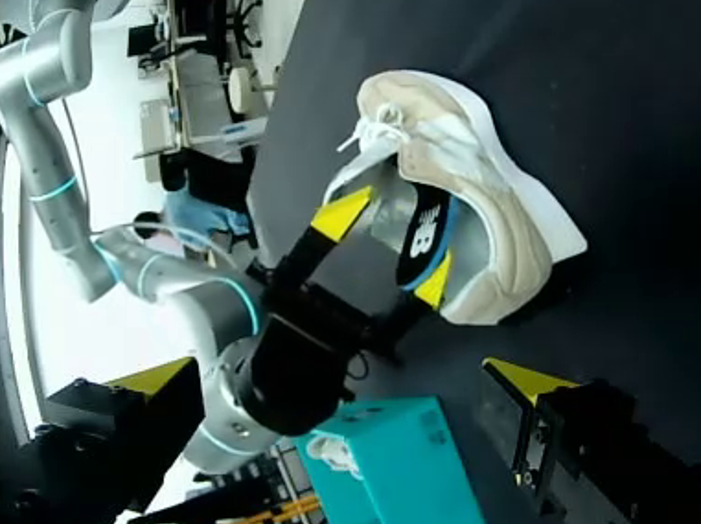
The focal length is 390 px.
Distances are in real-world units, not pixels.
**Give me the direct distance from the point at (541, 278) to the point at (151, 341). Roughly is fine.**
3.2 m

**Does the point at (552, 328) or the point at (151, 341) sit farther from the camera?**
The point at (151, 341)

**Can you tell if the point at (186, 34) is closer to the camera than the point at (92, 320)?**
Nope

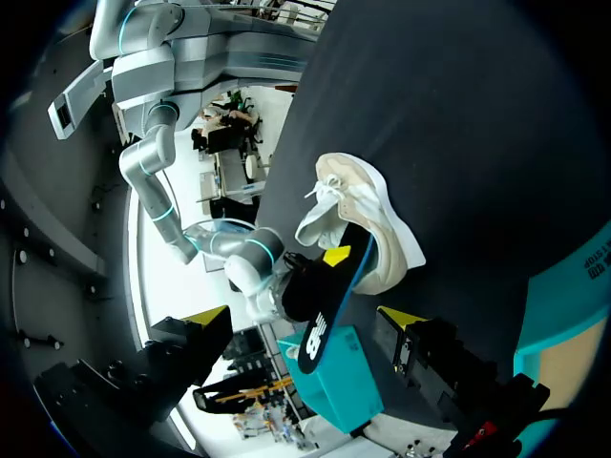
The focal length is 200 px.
**Give me the direct distance from the point at (431, 266) to the point at (166, 262). Roughly is fine.**
3.6 m

**Does the point at (166, 262) or the point at (235, 370) sit farther from the camera?**
The point at (166, 262)

**Can you tell if the point at (158, 252) is closer to the camera than the point at (158, 146)?**
Nope

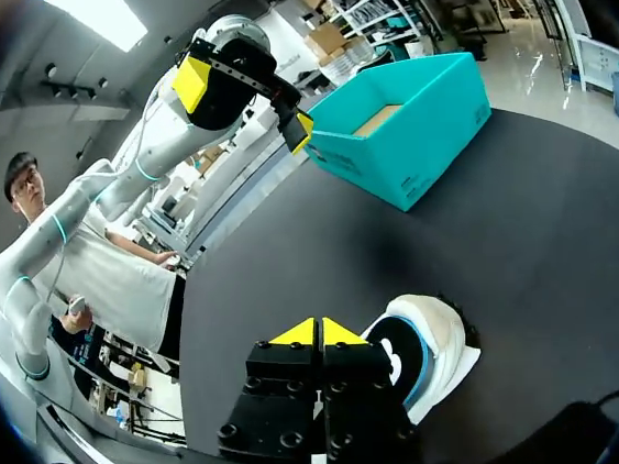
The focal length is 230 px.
**Give me the direct distance from the point at (514, 206) to the point at (380, 125). Roughly is fine.**
0.2 m

**Does the point at (344, 155) or the point at (321, 67) sit farther from the camera?**
The point at (321, 67)

**Can you tell if the point at (478, 228) is closer to the camera than the point at (264, 274)?**
Yep

